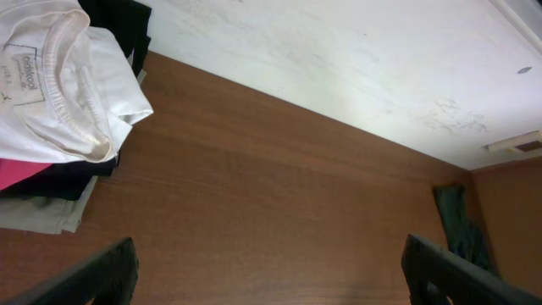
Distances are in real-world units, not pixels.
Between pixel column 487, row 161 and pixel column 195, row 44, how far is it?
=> Approximately 103.6 centimeters.
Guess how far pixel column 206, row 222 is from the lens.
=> Approximately 43.7 centimeters.
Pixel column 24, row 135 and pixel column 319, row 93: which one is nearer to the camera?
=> Pixel column 24, row 135.
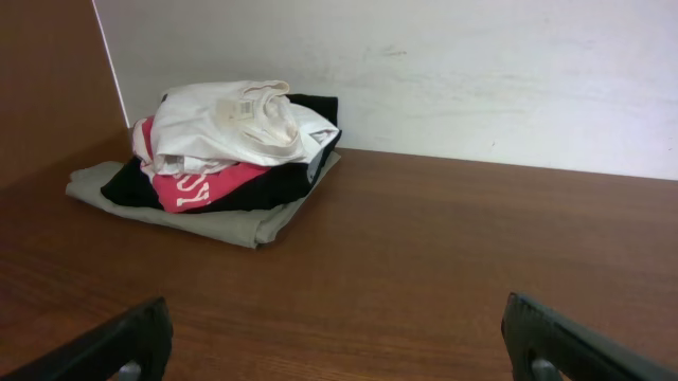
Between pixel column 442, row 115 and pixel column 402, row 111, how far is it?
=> Approximately 6.9 centimeters.
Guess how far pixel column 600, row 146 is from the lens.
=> Approximately 56.3 centimeters.
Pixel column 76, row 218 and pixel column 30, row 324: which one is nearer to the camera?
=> Pixel column 30, row 324.
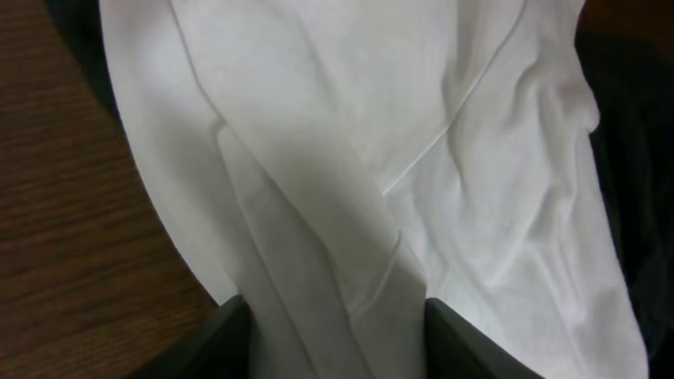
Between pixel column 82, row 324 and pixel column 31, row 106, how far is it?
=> Approximately 6.6 centimeters.
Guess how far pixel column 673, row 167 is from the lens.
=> Approximately 14.1 centimeters.
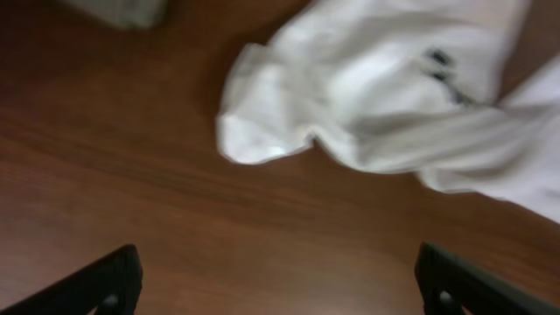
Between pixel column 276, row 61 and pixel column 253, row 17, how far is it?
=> Approximately 7.1 centimeters.
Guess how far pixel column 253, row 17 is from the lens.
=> Approximately 24.6 centimeters.
